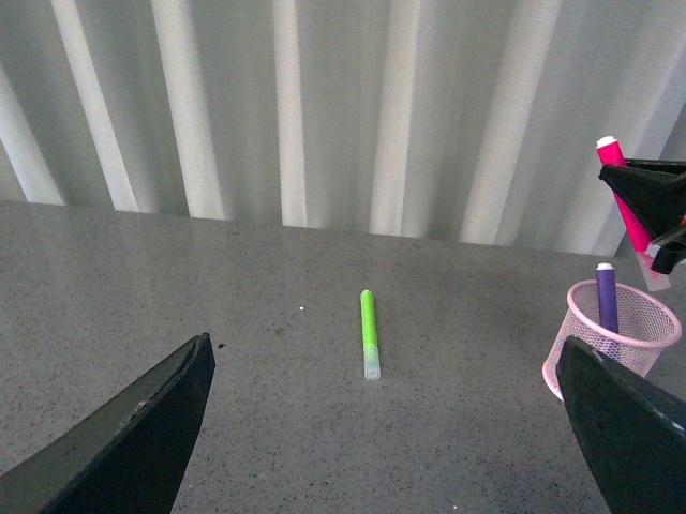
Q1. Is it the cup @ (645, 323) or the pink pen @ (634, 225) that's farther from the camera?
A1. the cup

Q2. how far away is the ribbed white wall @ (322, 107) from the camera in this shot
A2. 59.8 cm

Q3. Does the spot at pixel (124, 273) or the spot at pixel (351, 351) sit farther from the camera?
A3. the spot at pixel (124, 273)

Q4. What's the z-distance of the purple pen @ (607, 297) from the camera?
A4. 40.0 cm

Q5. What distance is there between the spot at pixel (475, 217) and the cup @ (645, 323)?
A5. 30.9 cm

